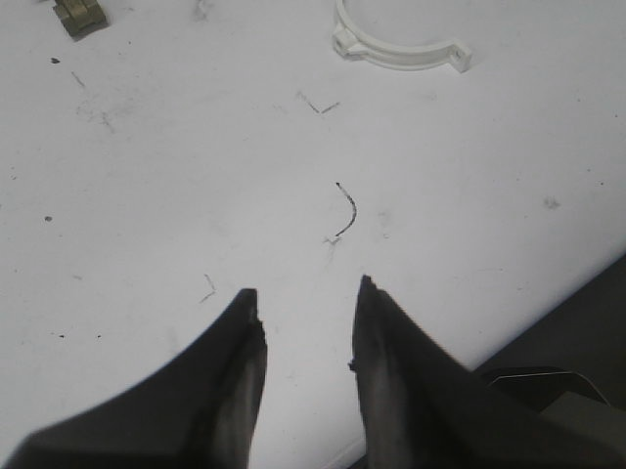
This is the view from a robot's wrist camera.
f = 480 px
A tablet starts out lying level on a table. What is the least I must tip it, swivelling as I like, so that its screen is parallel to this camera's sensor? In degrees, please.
22 deg
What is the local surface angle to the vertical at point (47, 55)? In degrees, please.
90 deg
